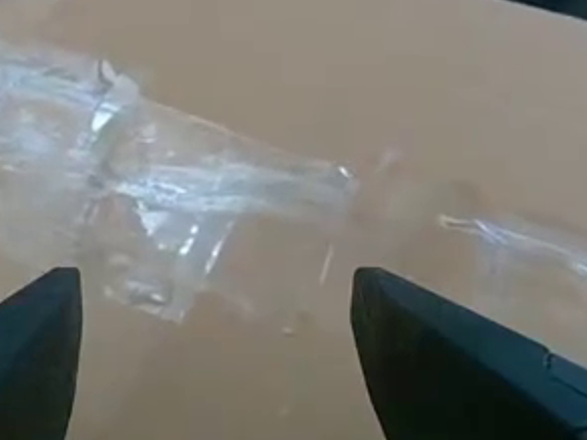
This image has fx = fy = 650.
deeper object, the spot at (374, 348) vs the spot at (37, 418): the spot at (374, 348)
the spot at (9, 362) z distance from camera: 67 millimetres
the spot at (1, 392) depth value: 64 millimetres
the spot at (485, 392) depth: 77 millimetres
